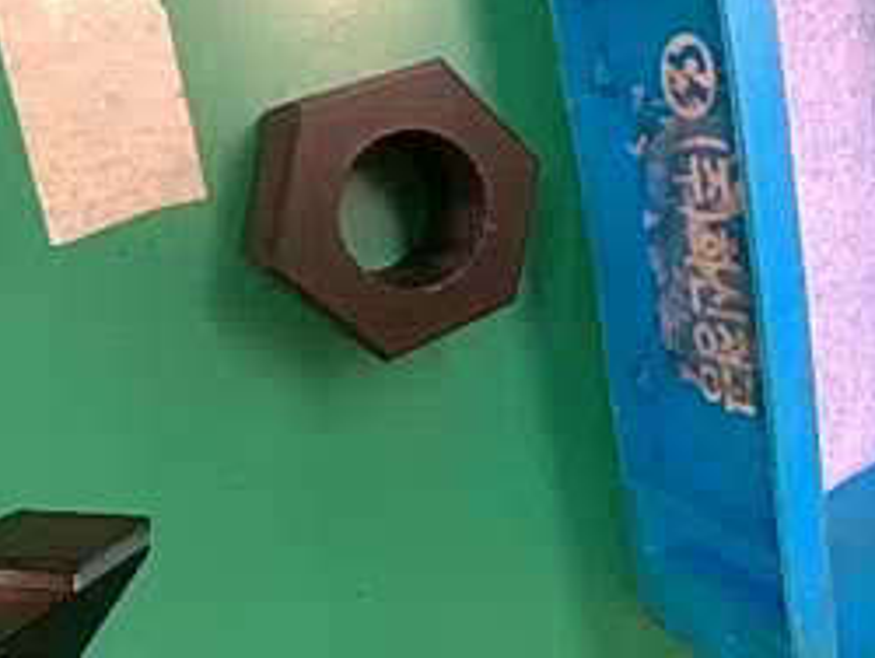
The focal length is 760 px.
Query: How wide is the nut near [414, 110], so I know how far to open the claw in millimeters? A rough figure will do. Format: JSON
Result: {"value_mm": 99}
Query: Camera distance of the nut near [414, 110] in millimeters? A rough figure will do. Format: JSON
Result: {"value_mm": 239}
